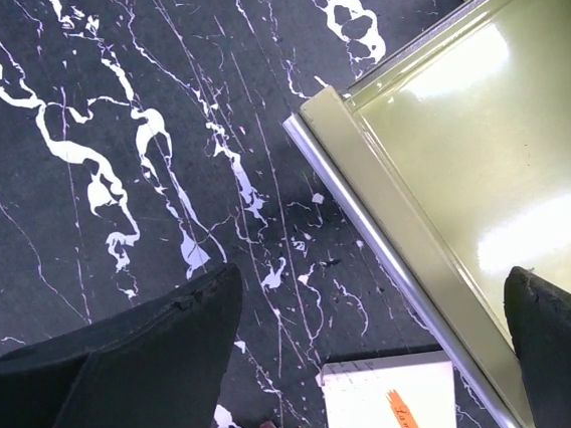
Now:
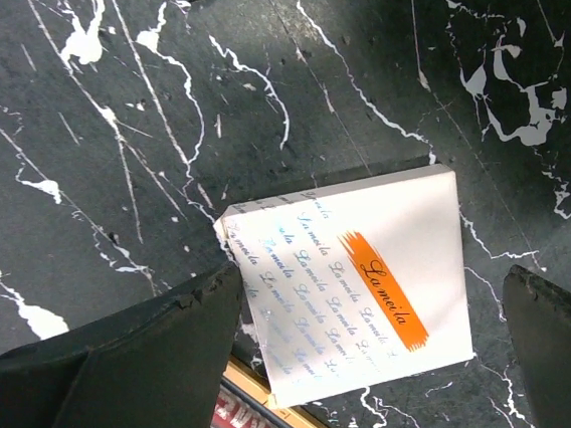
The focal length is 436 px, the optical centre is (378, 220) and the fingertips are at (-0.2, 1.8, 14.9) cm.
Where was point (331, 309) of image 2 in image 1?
out of view
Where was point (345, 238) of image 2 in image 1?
[387, 392]
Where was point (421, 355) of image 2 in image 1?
out of view
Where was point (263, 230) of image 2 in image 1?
[342, 383]
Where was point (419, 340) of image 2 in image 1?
out of view
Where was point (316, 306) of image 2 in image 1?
out of view
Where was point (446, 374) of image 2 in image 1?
out of view
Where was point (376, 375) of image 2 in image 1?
out of view
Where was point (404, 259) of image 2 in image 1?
[421, 405]
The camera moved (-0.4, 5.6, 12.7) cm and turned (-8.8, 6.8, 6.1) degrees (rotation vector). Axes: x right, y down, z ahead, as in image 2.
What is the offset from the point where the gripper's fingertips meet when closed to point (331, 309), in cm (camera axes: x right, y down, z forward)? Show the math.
In image 1: out of view, so can't triangulate
Estimated depth ≈ 15.3 cm
Right of the camera = (x - centre x) × depth / focal length = (331 - 378) × 15.3 / 436 = -1.6 cm
Down from the camera = (y - centre y) × depth / focal length = (309 - 220) × 15.3 / 436 = 3.1 cm
From the fingertips = (right, down, depth) - fingertips = (-1.6, 3.1, 15.3) - (-0.2, 1.8, 14.9) = (-1.4, 1.3, 0.4) cm
Between the fingers? maybe
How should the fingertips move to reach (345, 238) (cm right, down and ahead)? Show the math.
In image 1: (387, 392)
Lens distortion: small
With the camera's turn undone = (387, 392) rotated by (8.8, -6.8, -6.1) degrees = (350, 320)
Shift in y = 320 - 238 = 82 px
Pixels from centre = 320 - 220 = 100 px
Depth = (focal length × move down - pixels from centre × move ahead) / shift = (436 × 5.6 - 100 × 12.7) / 82 = (2441.6 - 1270) / 82 = 1171.6 / 82 = 14.3 cm
Right of the camera = (x - centre x) × depth / focal length = (345 - 378) × 14.3 / 436 = -1.1 cm
Down from the camera = (y - centre y) × depth / focal length = (238 - 220) × 14.3 / 436 = 0.6 cm
From the fingertips = (right, down, depth) - fingertips = (-1.1, 0.6, 14.3) - (-0.2, 1.8, 14.9) = (-0.9, -1.2, -0.6) cm
Between the fingers? maybe
